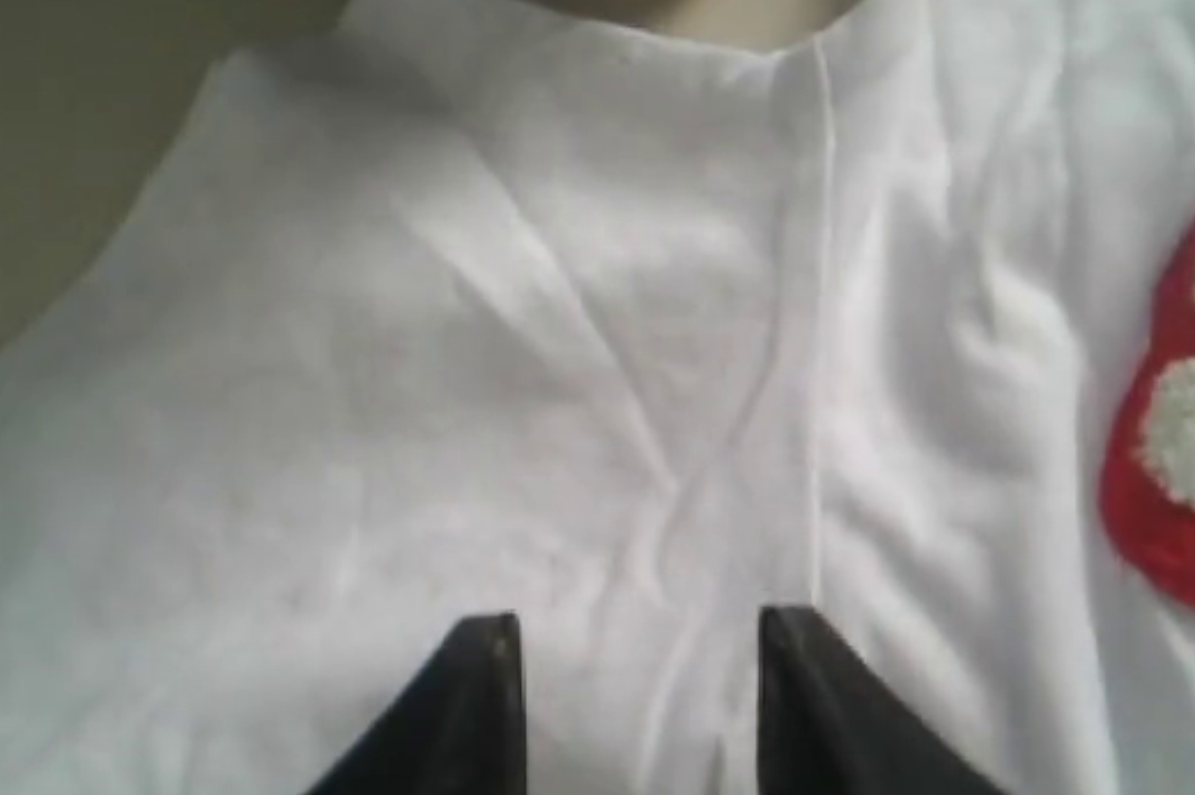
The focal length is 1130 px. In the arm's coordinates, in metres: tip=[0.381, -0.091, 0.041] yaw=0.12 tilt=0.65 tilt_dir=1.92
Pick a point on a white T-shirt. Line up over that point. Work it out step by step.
White T-shirt: at (630, 338)
Spot straight below the gripper: (692, 698)
Offset right in the picture ≈ -0.011 m
Offset up in the picture ≈ 0.060 m
Picture right, in the arm's axes = (cos(yaw), sin(yaw)) = (cos(0.12), sin(0.12)) = (0.993, 0.120)
Picture up, in the arm's axes = (-sin(yaw), cos(yaw)) = (-0.120, 0.993)
Move = offset right · picture right + offset up · picture up = -0.011 · (0.993, 0.120) + 0.060 · (-0.120, 0.993) = (-0.018, 0.058) m
Goal = tip + move = (0.381, -0.091) + (-0.018, 0.058) = (0.363, -0.033) m
Distance to move = √((-0.018)² + 0.058²) = 0.061 m
Already lined up (within 0.02 m)? 0.061 ≥ 0.02, so no
